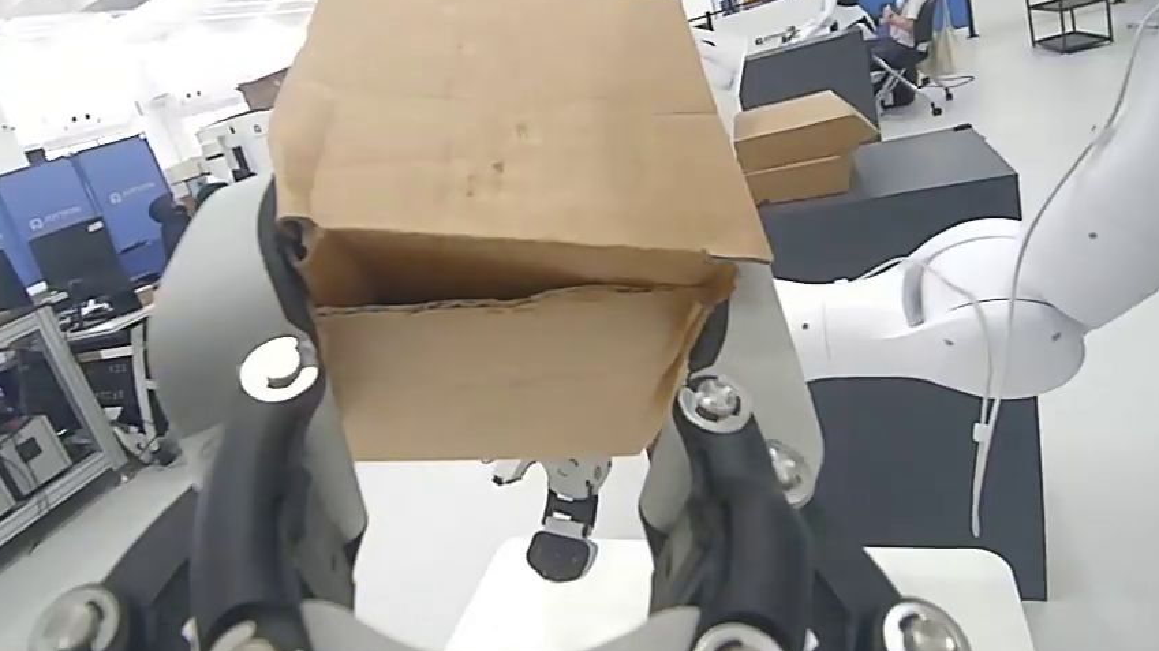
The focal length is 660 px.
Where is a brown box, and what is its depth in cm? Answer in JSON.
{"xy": [511, 179], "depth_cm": 10.4}
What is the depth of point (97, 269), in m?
2.969
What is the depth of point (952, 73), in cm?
549.5
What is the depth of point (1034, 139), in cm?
362.7
